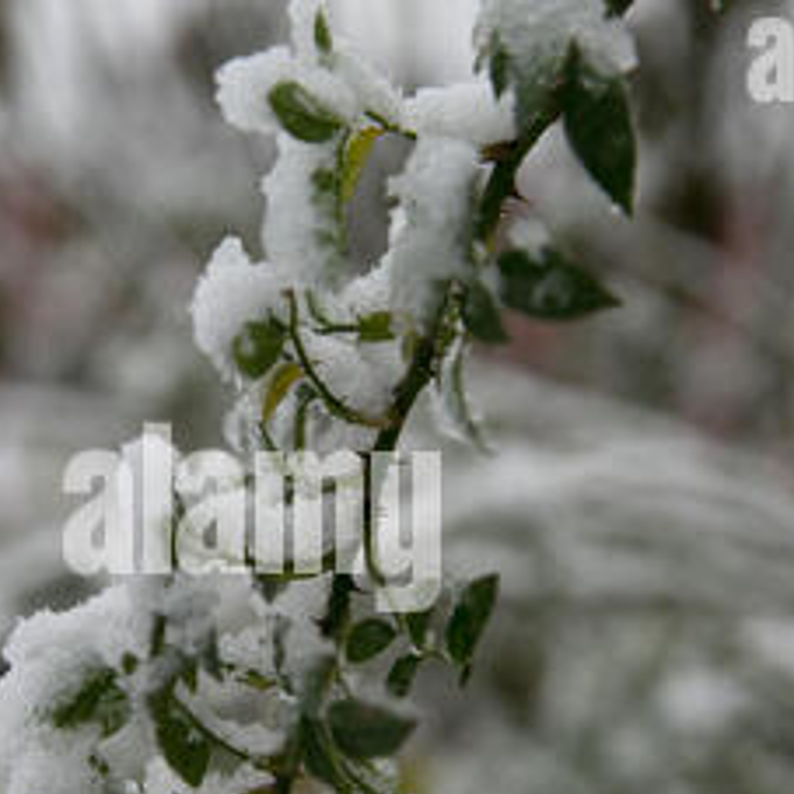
Checking: how far is the clump of snow at (431, 225) from my camera right now, in cm?
=> Approximately 46.1 centimetres
From the camera, how far is the green leaf at (599, 127), in cm?
=> Approximately 45.6 centimetres
How much distance separates the camera from the surface at (397, 355), in cm?
=> Approximately 48.5 centimetres
The surface at (568, 5) — depth, in cm?
=> Approximately 46.4 centimetres
depth from camera for the surface at (337, 512)
In cm, please.
=> Approximately 48.5 centimetres
